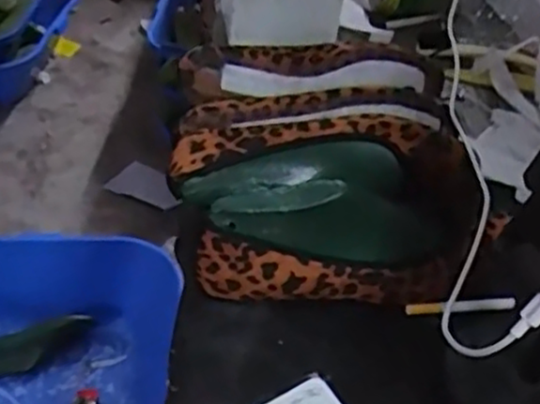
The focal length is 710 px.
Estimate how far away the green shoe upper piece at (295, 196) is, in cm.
54.1
